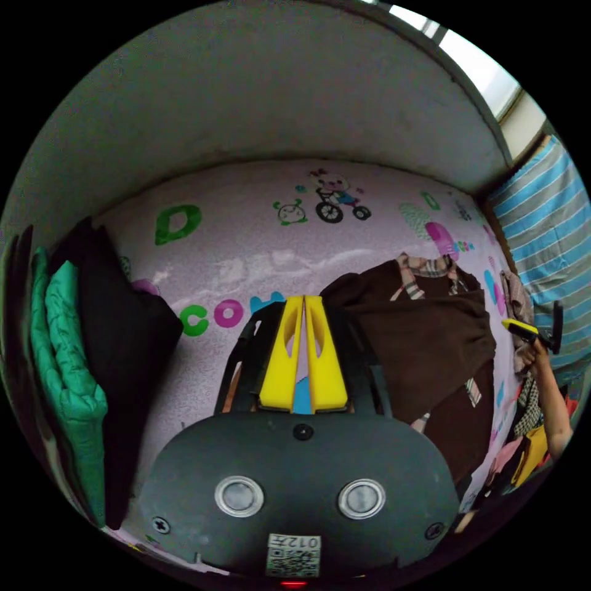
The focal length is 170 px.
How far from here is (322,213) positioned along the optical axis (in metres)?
0.303

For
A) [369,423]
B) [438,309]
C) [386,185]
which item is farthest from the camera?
[386,185]

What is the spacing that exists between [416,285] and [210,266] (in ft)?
1.202

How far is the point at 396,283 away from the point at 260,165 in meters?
0.385

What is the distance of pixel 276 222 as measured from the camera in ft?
0.916

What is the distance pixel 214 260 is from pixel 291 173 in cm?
26.1

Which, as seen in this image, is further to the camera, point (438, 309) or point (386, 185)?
point (386, 185)

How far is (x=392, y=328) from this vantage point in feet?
0.822

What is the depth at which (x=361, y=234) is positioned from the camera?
30.5 centimetres

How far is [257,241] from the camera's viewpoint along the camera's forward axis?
263 millimetres

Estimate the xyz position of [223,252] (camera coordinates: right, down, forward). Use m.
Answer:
(-0.112, -0.074, 0.249)

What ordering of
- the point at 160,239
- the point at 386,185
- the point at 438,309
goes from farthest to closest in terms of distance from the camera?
the point at 386,185 → the point at 438,309 → the point at 160,239

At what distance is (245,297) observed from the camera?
0.773ft

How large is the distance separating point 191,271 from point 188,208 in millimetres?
139

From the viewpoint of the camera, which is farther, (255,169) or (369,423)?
(255,169)

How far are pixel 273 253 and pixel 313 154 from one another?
12.81 inches

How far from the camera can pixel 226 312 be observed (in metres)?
0.225

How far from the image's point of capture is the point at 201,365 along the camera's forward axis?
200 millimetres

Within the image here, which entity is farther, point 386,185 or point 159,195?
point 386,185

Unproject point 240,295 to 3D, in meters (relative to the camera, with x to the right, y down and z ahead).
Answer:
(-0.078, -0.006, 0.235)

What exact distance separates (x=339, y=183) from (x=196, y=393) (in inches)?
19.09

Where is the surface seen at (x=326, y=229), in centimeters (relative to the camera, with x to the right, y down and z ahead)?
(5.3, -12.4, 29.2)

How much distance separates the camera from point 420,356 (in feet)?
0.808
